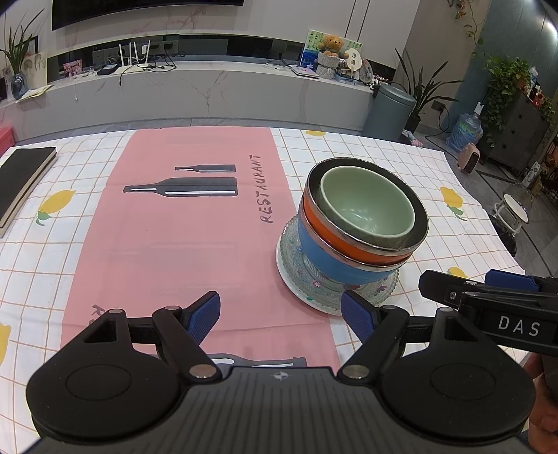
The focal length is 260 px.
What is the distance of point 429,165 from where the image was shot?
1.992 feet

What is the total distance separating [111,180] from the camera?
35.1 centimetres

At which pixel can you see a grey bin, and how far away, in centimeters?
(392,112), 134.3 centimeters

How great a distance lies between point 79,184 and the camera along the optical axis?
13.08 inches

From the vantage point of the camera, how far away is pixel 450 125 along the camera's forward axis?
1.981 metres

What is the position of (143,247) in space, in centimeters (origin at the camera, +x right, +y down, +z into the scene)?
(-16.7, 1.7, 28.6)

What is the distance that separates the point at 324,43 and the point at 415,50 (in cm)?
76.9

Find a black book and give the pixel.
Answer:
(21, 177)

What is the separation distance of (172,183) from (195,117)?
122.0 centimetres

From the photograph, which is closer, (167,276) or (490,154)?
(167,276)

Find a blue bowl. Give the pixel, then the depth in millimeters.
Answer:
(331, 263), 219 millimeters

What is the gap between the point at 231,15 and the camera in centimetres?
112.5

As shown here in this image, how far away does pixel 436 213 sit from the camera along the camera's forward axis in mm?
459

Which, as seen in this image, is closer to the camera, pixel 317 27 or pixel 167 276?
pixel 167 276

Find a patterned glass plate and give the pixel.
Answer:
[307, 286]

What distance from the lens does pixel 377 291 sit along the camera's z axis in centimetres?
26.8

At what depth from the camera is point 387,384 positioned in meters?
0.052

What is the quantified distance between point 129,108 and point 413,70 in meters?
1.985

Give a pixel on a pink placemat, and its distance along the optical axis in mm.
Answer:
[188, 226], 320 mm

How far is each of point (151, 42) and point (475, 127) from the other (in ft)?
8.651

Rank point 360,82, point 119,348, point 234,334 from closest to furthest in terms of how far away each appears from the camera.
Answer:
point 119,348 → point 234,334 → point 360,82

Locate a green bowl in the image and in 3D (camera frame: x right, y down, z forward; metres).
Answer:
[369, 204], at (0.085, -0.028, 0.236)

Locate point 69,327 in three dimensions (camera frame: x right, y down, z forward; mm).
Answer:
(-226, 101, 198)
